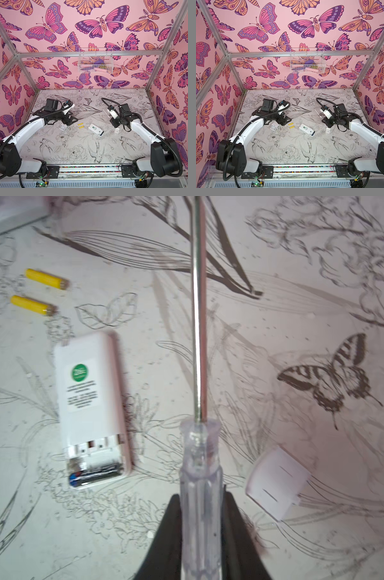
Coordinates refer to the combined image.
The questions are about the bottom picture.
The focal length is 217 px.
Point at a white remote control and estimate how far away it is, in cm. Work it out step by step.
Location: (90, 401)
Opposite edges: (82, 336), (102, 482)
Size in the image = sqrt((102 - 82)^2 + (482 - 336)^2) = 147 px
True size ≈ 12.5 cm
Distance = focal length * true size / size in the image = 217 * 12.5 / 147 = 18.5 cm
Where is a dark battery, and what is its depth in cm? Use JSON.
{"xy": [96, 473], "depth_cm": 18.4}
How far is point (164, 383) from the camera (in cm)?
21.0
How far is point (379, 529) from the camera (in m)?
0.176
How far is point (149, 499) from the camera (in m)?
0.191
